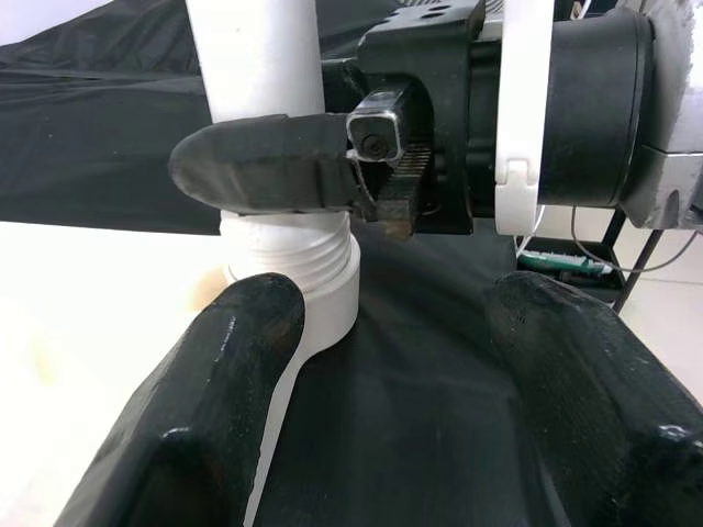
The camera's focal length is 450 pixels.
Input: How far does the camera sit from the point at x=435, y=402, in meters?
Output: Roughly 0.186 m.
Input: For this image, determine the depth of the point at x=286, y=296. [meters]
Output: Around 0.091 m.
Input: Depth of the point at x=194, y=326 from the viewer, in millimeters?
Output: Looks like 71 mm.
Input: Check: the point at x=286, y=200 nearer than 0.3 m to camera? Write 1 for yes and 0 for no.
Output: 1
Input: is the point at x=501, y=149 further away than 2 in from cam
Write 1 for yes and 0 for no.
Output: 1
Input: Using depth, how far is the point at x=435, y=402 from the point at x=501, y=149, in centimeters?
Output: Best guess: 12.0 cm.
